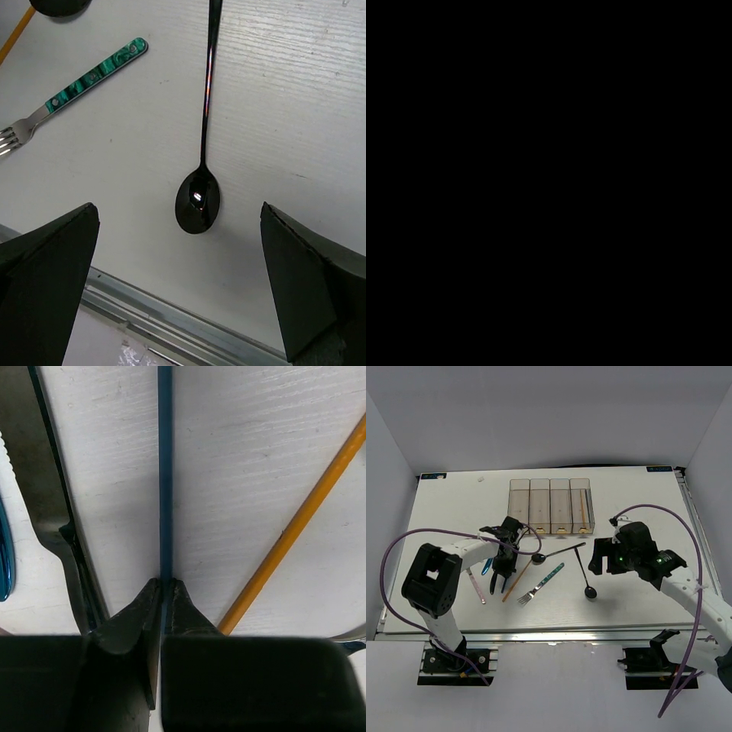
Prompt: Is the target, the black spoon near 205,122, left or right of where the fingers are?
Response: right

Prompt: To get my fingers lined up with the teal fork near 71,89, which way and how far do I move sideways? In inches, please. Number only. Count right as positive.
Response: -4.2

Prompt: Estimate depth: the teal fork near 71,89. In inches, please. Number only.
Response: 11.5

Prompt: find the forward offset of the black spoon near 205,122 from the fingertips along the gripper's axis
In inches, please. Number only.
Response: 4.8

